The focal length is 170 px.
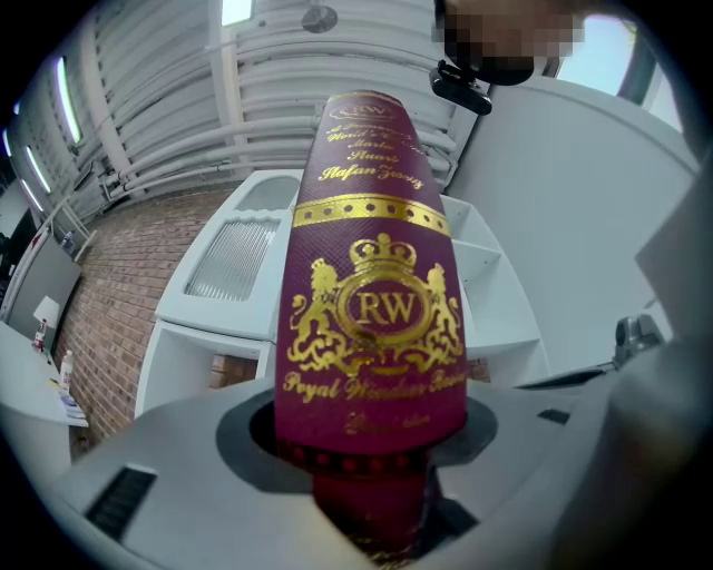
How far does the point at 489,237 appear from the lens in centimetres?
55.0

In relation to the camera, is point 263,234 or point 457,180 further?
point 457,180

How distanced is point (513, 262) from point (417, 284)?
109.0 cm

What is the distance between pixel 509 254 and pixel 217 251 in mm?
1283

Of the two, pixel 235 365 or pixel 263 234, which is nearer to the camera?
pixel 263 234

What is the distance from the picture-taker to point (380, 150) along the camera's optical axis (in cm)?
7.1

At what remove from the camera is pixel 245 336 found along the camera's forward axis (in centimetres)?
25.0

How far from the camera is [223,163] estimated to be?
3.237 ft

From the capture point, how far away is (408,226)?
2.45 inches

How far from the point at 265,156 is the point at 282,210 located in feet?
3.59

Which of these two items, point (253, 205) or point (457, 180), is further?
point (457, 180)

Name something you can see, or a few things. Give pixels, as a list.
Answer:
- ribbed metal roof [280, 101]

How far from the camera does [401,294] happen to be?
0.184 ft

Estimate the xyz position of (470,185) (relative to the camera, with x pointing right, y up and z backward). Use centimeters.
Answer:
(86.5, 76.5, -103.0)

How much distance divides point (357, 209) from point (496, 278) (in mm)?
679

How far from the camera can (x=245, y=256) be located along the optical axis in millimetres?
339

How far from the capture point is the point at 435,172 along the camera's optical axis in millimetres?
1081

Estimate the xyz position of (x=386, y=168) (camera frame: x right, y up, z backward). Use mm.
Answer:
(13, 54, -68)
